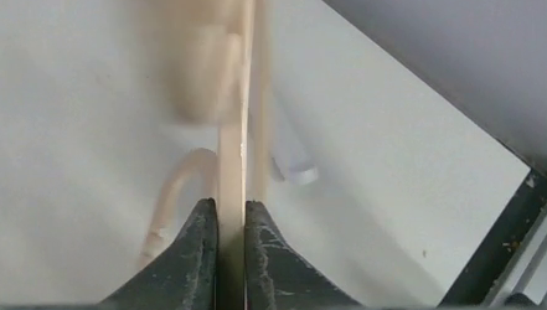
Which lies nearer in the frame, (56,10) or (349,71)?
(56,10)

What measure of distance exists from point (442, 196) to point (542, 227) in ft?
0.403

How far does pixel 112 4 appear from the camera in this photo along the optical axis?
63.1 cm

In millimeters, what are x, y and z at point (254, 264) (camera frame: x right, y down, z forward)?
(-4, 20, 99)

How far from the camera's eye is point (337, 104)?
2.100 ft

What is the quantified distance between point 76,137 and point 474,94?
50.7cm

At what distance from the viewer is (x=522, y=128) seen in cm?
71.0

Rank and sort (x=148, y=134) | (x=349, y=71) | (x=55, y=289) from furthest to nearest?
(x=349, y=71)
(x=148, y=134)
(x=55, y=289)

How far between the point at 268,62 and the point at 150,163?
0.643 feet

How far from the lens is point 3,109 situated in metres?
0.537

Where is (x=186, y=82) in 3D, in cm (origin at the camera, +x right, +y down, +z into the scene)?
(-10.0, -8.3, 60.3)

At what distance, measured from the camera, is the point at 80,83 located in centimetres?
57.1

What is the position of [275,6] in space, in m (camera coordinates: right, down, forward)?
(0.002, -0.192, 0.691)

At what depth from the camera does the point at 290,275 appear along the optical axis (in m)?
0.091

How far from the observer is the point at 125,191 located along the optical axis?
1.735ft

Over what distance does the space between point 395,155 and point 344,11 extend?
263 millimetres

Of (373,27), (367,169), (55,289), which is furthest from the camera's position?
(373,27)

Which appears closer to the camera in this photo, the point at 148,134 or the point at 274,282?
the point at 274,282

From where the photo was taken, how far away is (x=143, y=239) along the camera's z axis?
51.1 centimetres

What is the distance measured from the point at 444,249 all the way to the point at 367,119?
170 mm

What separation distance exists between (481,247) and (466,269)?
0.036 metres

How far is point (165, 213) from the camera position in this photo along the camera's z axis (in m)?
0.527

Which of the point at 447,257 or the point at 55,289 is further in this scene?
the point at 447,257
